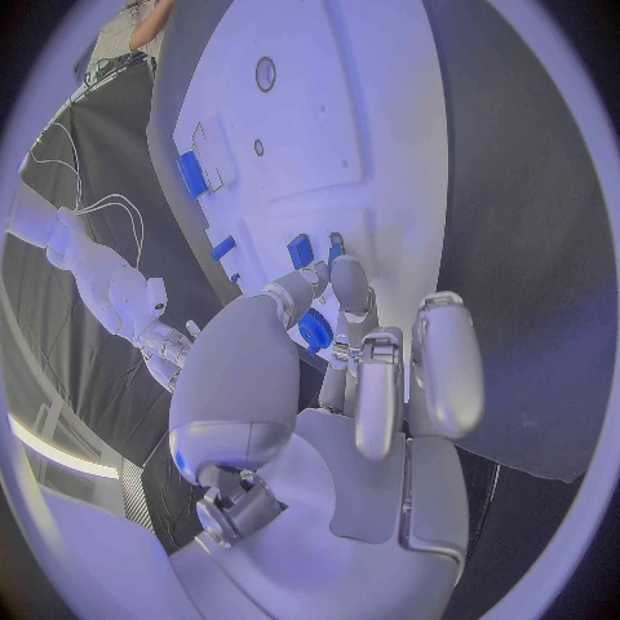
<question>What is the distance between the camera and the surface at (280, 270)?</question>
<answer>226 mm</answer>
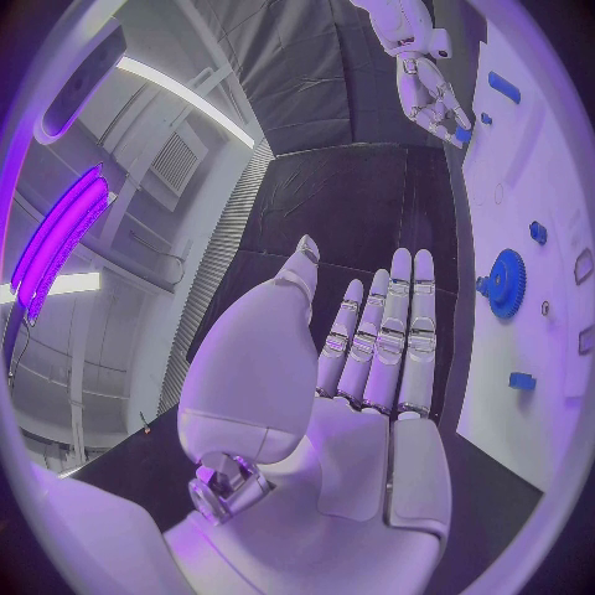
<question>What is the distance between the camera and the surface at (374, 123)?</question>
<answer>846 mm</answer>
